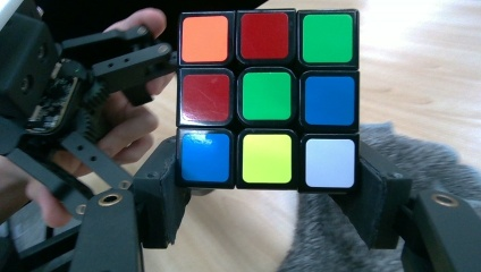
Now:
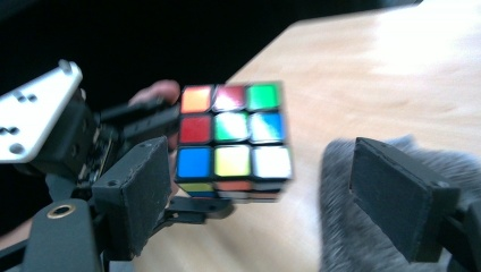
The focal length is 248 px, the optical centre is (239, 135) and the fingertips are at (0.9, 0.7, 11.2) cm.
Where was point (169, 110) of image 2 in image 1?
[153, 45]
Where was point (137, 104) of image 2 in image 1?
[113, 32]
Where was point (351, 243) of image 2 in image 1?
[329, 219]
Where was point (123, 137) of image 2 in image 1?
[92, 76]
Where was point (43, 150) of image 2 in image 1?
out of view
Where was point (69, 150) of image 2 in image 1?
[18, 82]
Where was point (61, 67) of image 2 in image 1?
out of view
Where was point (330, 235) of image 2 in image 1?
[307, 210]
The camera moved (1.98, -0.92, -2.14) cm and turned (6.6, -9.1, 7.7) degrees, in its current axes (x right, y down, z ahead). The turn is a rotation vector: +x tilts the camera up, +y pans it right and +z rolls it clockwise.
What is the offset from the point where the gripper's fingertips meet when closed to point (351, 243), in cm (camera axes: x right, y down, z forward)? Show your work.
In image 1: (329, 219)
Lens distortion: small
Corrected for the turn = (329, 219) rotated by (-6.6, 9.1, -7.7) degrees = (397, 243)
Disparity in x = 397 - 351 = 46 px
Pixels from centre = 397 - 239 = 158 px
Depth = (focal length · move right - pixels from centre · move ahead) / disparity = (248 · 1.98 - 158 · (-2.14)) / 46 = (491.04 - (-338.12)) / 46 = 829.16 / 46 = 18.0 cm
Right of the camera = (x - centre x) · depth / focal length = (351 - 239) · 18.0 / 248 = 8.1 cm
Down from the camera = (y - centre y) · depth / focal length = (243 - 135) · 18.0 / 248 = 7.8 cm
From the fingertips = (right, down, depth) - fingertips = (8.1, 7.8, 18.0) - (0.9, 0.7, 11.2) = (7.2, 7.1, 6.8) cm
Is that point where the fingertips would close? no
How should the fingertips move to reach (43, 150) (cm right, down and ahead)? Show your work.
In image 1: out of view, so can't triangulate
Estimated depth ≈ 14.2 cm
Right of the camera ≈ -11.4 cm
Down from the camera ≈ 0.8 cm
From the fingertips = (right, down, depth) - fingertips = (-11.4, 0.8, 14.2) - (0.9, 0.7, 11.2) = (-12.3, 0.1, 3.0) cm
Is that point where the fingertips would close? no
